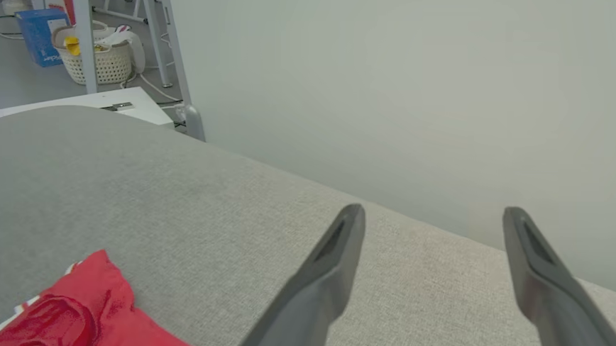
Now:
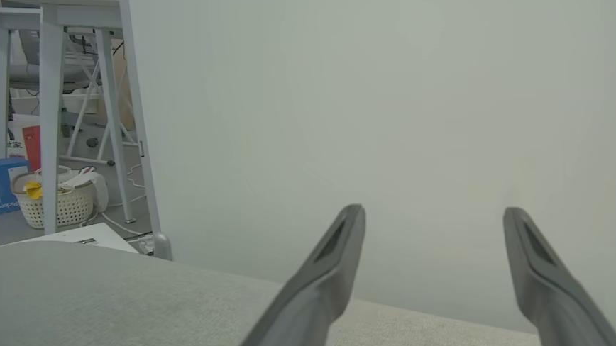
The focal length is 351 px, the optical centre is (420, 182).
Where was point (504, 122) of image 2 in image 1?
[554, 37]
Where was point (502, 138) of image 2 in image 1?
[547, 56]
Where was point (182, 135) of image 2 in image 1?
[204, 7]
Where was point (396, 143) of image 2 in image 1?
[427, 45]
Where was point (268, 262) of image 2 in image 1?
[291, 150]
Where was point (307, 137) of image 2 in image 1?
[332, 25]
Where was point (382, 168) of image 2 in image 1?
[409, 71]
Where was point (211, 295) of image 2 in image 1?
[230, 182]
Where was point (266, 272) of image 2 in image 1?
[289, 159]
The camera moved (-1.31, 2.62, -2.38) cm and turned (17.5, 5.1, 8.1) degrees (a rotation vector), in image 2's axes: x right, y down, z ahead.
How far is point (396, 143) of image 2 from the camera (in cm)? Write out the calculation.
In image 1: (427, 45)
Lens distortion: small
Without the rotation = (427, 45) rotated by (-17.5, -5.1, -8.1) degrees = (385, 160)
Shift in y = 160 - 143 = 17 px
Pixels from centre = 160 - 182 = -22 px
Depth = (focal length * move down - pixels from centre * move ahead) / shift = (351 * 2.62 - (-22) * (-2.38)) / 17 = (919.62 - 52.36) / 17 = 867.26 / 17 = 51.0 cm
